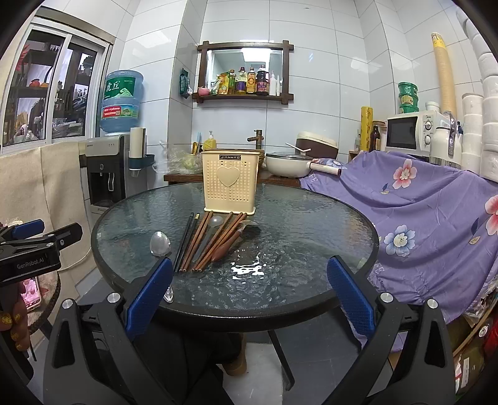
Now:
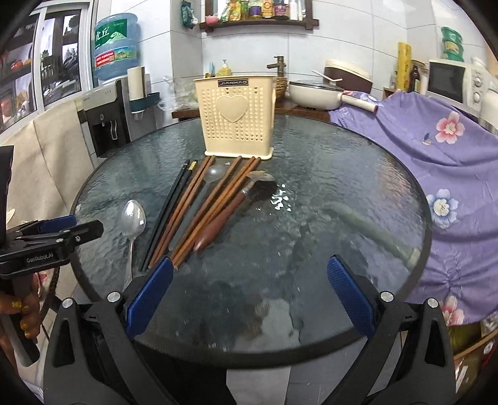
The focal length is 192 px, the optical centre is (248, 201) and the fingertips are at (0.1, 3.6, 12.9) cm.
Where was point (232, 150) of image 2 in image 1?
[225, 207]
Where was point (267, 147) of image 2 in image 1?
[251, 206]
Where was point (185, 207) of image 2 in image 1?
[199, 240]
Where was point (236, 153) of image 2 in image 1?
[228, 210]
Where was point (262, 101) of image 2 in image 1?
[249, 172]
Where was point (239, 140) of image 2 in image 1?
[231, 200]
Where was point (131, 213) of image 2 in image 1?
[161, 238]
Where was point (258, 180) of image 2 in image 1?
[248, 225]
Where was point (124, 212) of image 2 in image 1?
[155, 237]
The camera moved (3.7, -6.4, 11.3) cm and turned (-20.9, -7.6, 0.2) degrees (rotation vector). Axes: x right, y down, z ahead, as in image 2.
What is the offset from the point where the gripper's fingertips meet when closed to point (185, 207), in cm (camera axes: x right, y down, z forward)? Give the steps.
In image 1: (199, 240)
Lens distortion: small
Without the rotation = (199, 240) rotated by (20.9, 7.6, -0.2) degrees = (226, 169)
Parallax in x = 226 - 185 = 41 px
Pixels from centre = 226 - 248 = -22 px
Depth = (focal length * move right - pixels from centre * move ahead) / parallax = (192 * 3.7 - (-22) * 11.3) / 41 = (710.4 - (-248.6)) / 41 = 959 / 41 = 23.4 cm
Right of the camera ~ -8.0 cm
Down from the camera ~ 0.8 cm
From the fingertips = (right, down, depth) - fingertips = (-8.0, 0.8, 23.4) - (0.1, 3.6, 12.9) = (-8.1, -2.8, 10.5) cm
Between the fingers? no
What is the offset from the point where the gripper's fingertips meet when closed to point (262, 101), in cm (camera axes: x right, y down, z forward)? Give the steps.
In image 1: (249, 172)
Lens distortion: too large to triangulate
Depth ~ 28.5 cm
Right of the camera ~ 2.3 cm
Down from the camera ~ -16.3 cm
From the fingertips = (right, down, depth) - fingertips = (2.3, -16.3, 28.5) - (0.1, 3.6, 12.9) = (2.2, -19.9, 15.6) cm
Between the fingers? no
